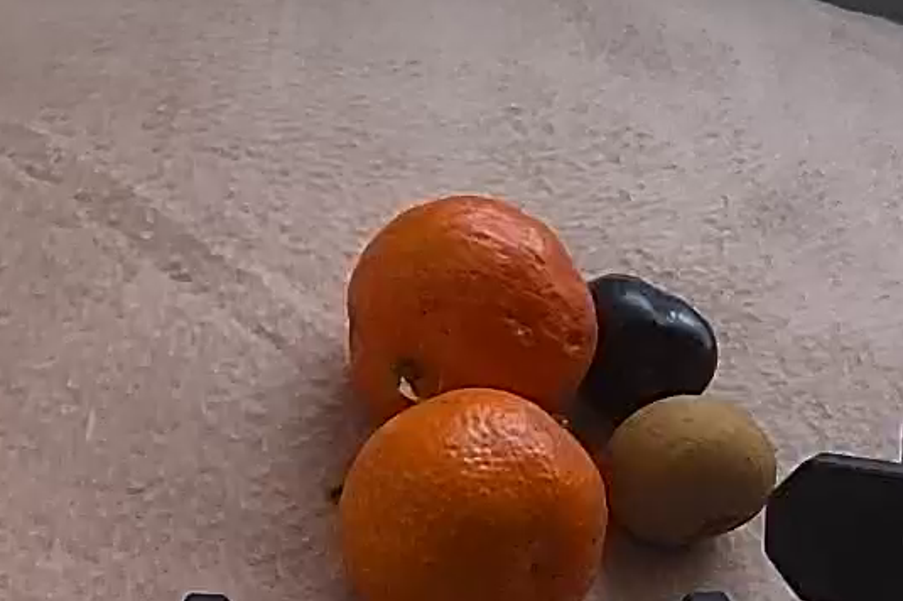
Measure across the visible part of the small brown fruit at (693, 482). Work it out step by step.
True size ≈ 2.3 cm
Edge pixels: (663, 398), (713, 536)
Size in pixels = √((713 − 663)² + (536 − 398)²) = 147 px
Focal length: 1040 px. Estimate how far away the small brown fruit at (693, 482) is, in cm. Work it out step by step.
Depth = focal length × true size ÷ size in pixels = 1040 × 2.3 ÷ 147 = 16.3 cm
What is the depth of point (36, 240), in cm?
18.3
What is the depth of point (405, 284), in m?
0.154
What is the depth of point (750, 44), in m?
0.287
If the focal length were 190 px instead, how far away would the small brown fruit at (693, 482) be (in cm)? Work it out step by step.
Depth = focal length × true size ÷ size in pixels = 190 × 2.3 ÷ 147 = 3.0 cm
